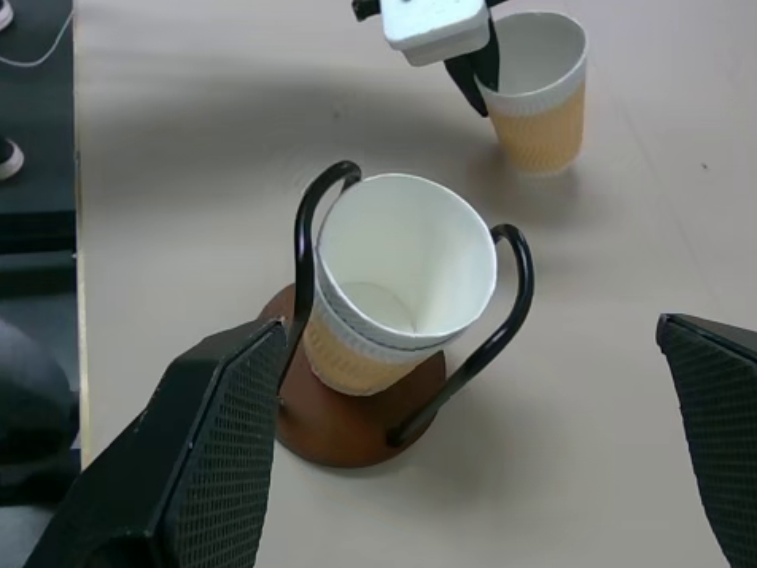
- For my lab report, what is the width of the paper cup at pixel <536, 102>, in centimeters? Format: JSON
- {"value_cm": 6.3}
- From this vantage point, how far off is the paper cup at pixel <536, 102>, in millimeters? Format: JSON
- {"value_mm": 369}
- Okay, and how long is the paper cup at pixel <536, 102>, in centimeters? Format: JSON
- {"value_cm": 10.3}
